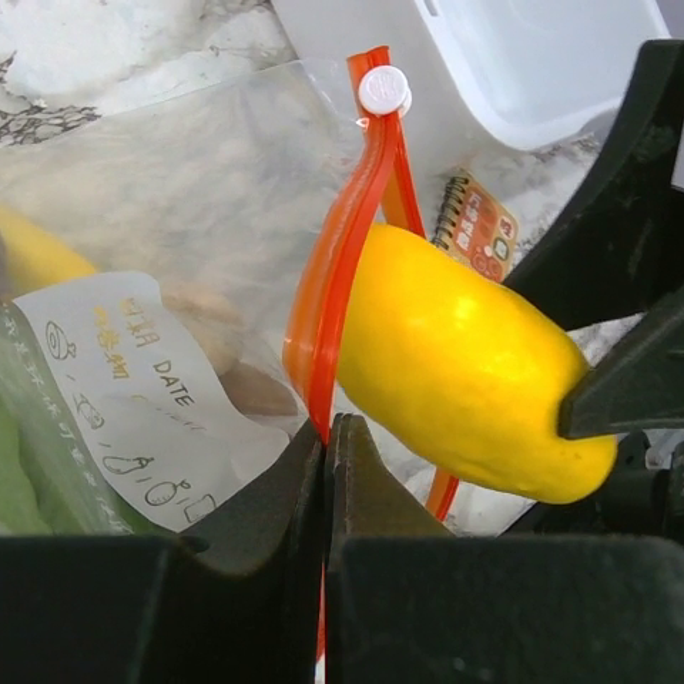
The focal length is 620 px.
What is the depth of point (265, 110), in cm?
44.5
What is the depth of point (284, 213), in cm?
43.5
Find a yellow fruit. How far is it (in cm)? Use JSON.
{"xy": [463, 366], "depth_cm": 16.3}
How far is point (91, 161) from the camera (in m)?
0.362
